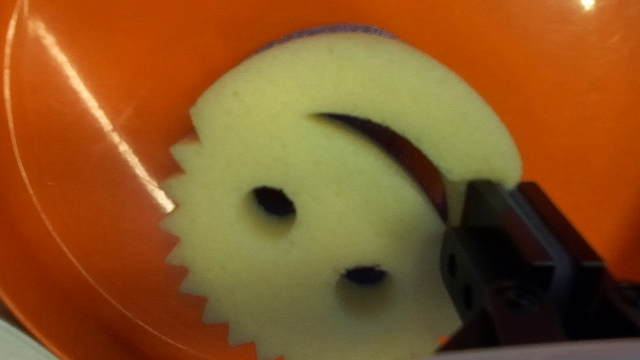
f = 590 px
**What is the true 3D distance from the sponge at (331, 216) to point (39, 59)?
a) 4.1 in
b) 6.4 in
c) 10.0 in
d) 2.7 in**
a) 4.1 in

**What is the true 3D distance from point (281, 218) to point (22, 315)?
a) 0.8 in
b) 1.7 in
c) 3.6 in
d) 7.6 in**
c) 3.6 in

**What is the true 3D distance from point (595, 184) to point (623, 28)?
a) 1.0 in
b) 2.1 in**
b) 2.1 in

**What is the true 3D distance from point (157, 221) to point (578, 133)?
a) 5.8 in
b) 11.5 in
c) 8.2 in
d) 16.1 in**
a) 5.8 in

